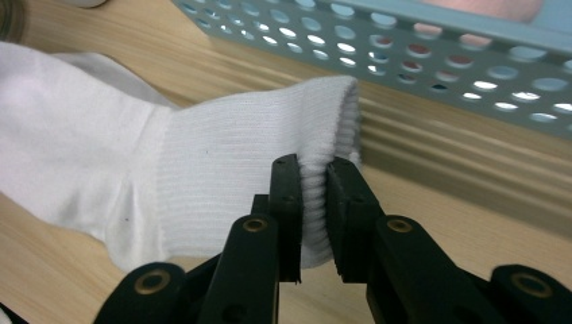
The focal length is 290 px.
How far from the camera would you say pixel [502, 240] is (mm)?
146 millimeters

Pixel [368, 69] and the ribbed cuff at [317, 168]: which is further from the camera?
pixel [368, 69]

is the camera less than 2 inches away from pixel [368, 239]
no

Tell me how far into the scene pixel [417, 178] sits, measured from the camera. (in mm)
159 millimeters

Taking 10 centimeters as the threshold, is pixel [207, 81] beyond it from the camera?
yes

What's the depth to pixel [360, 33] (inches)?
4.6 inches

